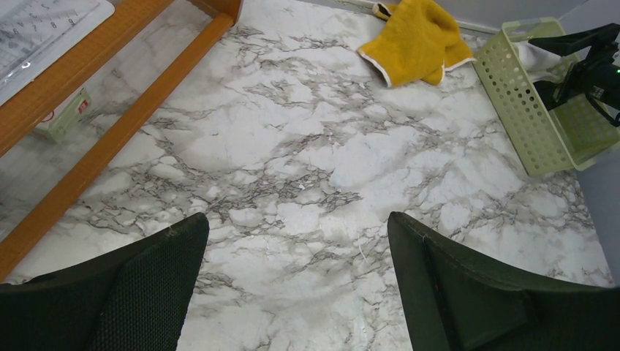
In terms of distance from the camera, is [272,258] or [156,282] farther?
[272,258]

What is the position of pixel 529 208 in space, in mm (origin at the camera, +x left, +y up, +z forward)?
(-407, -53, 589)

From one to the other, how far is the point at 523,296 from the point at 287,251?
1.129 ft

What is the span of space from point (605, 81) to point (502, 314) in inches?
26.42

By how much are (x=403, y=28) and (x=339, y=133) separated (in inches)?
8.29

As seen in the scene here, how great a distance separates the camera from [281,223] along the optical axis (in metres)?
0.394

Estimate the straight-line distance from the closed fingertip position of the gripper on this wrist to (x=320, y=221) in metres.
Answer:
0.268

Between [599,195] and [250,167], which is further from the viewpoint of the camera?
[599,195]

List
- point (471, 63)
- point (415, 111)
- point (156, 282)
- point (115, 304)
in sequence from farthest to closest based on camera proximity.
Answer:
point (471, 63) → point (415, 111) → point (156, 282) → point (115, 304)

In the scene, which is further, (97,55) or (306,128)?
(306,128)

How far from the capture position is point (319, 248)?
1.326 feet

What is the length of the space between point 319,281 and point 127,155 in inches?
10.47

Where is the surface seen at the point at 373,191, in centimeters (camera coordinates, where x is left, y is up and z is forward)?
(-8.8, -1.7, 46.0)

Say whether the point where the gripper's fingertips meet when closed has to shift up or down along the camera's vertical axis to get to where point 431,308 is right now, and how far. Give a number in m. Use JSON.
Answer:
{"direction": "down", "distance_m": 0.022}

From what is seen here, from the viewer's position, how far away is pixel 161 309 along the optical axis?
0.332 ft

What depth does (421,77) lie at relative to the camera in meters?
0.542

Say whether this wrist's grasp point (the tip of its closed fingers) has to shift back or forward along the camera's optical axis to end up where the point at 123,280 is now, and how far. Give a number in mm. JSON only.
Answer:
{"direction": "back", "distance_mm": 68}

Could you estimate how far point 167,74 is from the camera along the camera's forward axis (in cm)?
36.5

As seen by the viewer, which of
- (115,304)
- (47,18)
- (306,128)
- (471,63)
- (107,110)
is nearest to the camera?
(115,304)

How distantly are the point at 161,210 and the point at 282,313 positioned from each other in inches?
7.04

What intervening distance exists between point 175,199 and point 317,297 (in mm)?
203

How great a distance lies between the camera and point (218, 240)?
1.179 feet

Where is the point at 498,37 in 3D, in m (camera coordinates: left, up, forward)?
(-0.336, 0.256, 0.565)

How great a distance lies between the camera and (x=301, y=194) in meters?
0.415

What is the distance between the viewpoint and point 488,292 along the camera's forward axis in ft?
0.221

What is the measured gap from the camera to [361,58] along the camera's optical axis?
521mm

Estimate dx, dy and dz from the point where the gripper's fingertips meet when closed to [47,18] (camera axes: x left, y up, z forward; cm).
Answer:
(16.4, 12.3, 5.4)
